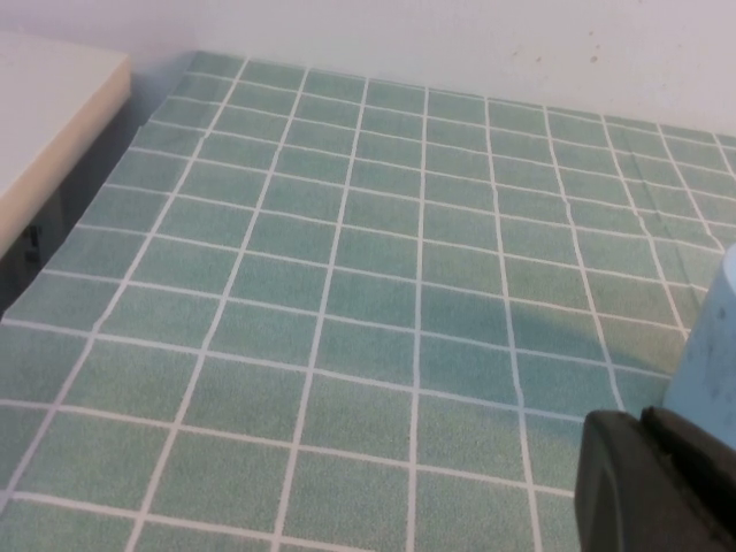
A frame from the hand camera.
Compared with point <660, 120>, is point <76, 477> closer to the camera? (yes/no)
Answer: yes
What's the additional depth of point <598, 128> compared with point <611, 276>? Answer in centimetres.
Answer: 13.6
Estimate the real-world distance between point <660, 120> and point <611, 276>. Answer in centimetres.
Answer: 21.6
